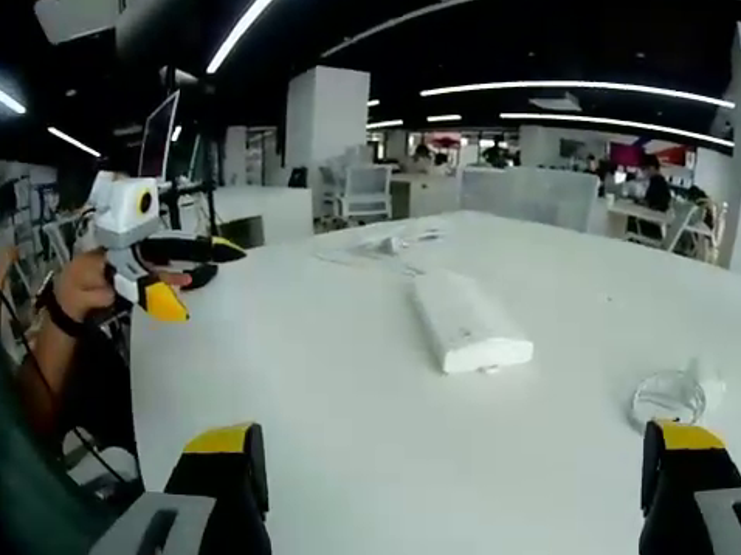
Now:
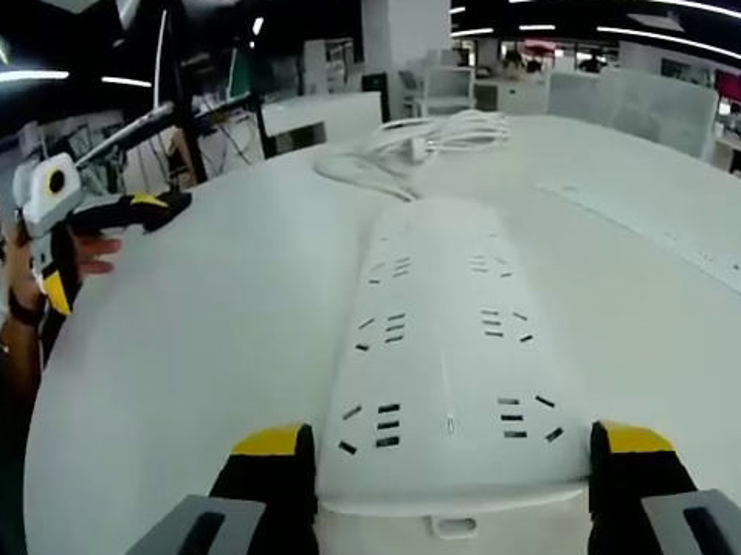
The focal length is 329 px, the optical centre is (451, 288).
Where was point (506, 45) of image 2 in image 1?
[413, 137]
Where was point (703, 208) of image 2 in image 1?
[580, 264]
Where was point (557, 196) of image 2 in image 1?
[488, 269]
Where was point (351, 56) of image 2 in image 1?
[271, 146]
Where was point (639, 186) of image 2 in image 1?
[537, 258]
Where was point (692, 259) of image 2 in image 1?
[569, 290]
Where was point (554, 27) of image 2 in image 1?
[460, 116]
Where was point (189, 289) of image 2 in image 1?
[285, 321]
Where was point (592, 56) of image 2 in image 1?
[495, 143]
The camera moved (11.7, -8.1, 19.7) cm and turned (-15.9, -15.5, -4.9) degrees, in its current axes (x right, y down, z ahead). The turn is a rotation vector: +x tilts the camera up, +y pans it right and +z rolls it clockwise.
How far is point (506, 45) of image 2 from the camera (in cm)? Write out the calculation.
Match in image 1: (413, 137)
Lens distortion: too large to triangulate
Depth by eye ≈ 417.3 cm
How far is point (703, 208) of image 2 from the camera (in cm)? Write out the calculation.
Match in image 1: (580, 264)
Lens distortion: too large to triangulate
Depth by eye ≈ 32.6 cm
